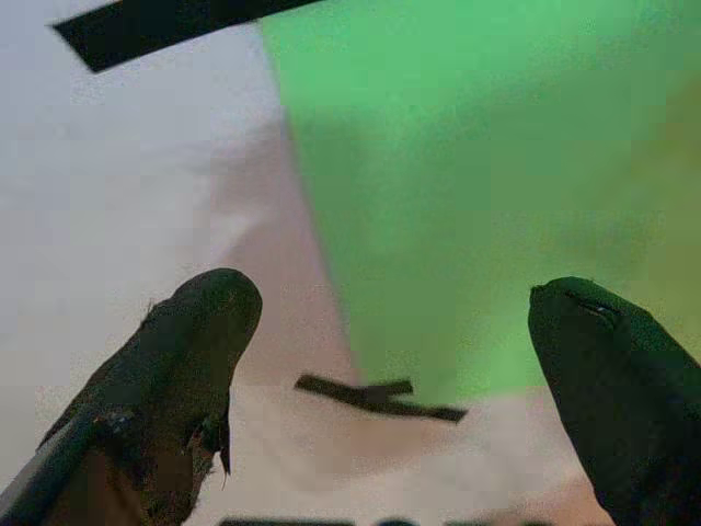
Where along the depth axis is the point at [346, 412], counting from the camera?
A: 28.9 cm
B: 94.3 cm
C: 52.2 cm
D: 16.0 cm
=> A: 28.9 cm
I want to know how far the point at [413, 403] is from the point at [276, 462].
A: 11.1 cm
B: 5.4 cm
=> A: 11.1 cm
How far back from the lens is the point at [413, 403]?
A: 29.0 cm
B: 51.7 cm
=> A: 29.0 cm
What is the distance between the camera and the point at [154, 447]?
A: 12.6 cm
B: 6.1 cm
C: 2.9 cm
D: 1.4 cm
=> B: 6.1 cm
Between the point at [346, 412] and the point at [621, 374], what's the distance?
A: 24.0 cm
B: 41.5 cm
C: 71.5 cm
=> A: 24.0 cm
